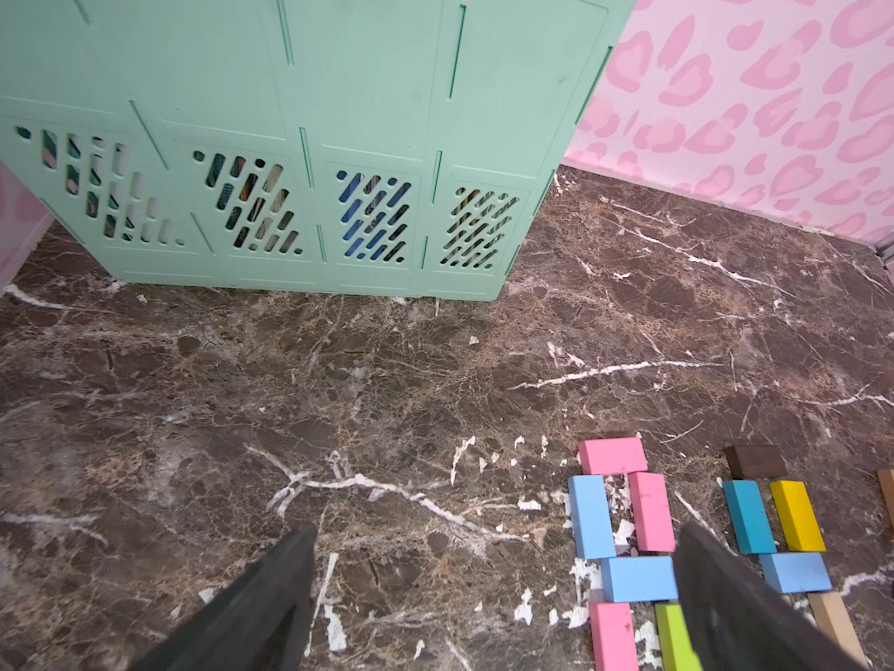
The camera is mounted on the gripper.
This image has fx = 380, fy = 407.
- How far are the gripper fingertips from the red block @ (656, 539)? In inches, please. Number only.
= 11.3
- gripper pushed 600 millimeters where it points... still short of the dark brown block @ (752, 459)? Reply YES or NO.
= NO.
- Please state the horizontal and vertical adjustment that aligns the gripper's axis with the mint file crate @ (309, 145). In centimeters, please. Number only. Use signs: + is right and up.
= [-11.4, 8.1]
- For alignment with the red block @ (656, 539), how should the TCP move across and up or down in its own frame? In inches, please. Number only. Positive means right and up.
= [5.4, -8.0]
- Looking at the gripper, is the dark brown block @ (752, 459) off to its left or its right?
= right
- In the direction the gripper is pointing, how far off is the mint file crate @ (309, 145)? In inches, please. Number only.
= 7.5
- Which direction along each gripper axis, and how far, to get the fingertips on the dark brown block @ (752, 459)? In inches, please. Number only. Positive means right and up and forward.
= [10.7, -7.9, 9.3]
